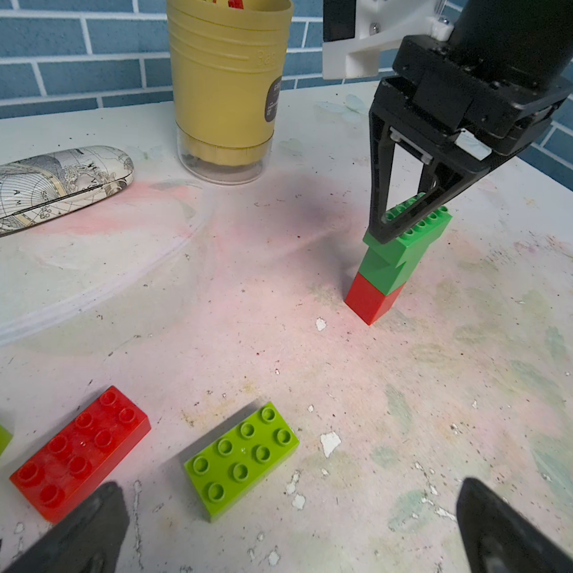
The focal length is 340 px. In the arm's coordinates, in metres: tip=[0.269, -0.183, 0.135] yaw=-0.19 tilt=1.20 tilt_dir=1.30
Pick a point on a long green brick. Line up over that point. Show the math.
Long green brick: pixel (227, 468)
Where the gripper would land: (246, 549)
Error right in the image ≈ -0.016 m
Error up in the image ≈ 0.034 m
Image right, in the arm's axes = (cos(yaw), sin(yaw)) = (cos(-0.19), sin(-0.19)) = (0.982, -0.189)
Image up, in the arm's axes = (-sin(yaw), cos(yaw)) = (0.189, 0.982)
Move = error right · image right + error up · image up = -0.016 · (0.982, -0.189) + 0.034 · (0.189, 0.982) = (-0.009, 0.036) m
New position = tip + move = (0.269, -0.183) + (-0.009, 0.036) = (0.260, -0.147) m
Length of the move = √((-0.009)² + 0.036²) = 0.037 m
Lined up before the move (within 0.02 m)? 0.037 ≥ 0.02, so no
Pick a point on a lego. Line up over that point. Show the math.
Lego: pixel (61, 475)
Where the gripper would land: (246, 549)
Error right in the image ≈ -0.104 m
Error up in the image ≈ 0.028 m
Image right, in the arm's axes = (cos(yaw), sin(yaw)) = (cos(-0.19), sin(-0.19)) = (0.982, -0.189)
Image up, in the arm's axes = (-sin(yaw), cos(yaw)) = (0.189, 0.982)
Move = error right · image right + error up · image up = -0.104 · (0.982, -0.189) + 0.028 · (0.189, 0.982) = (-0.097, 0.047) m
New position = tip + move = (0.269, -0.183) + (-0.097, 0.047) = (0.172, -0.136) m
Length of the move = √((-0.097)² + 0.047²) = 0.108 m
Lined up before the move (within 0.02 m)? 0.108 ≥ 0.02, so no
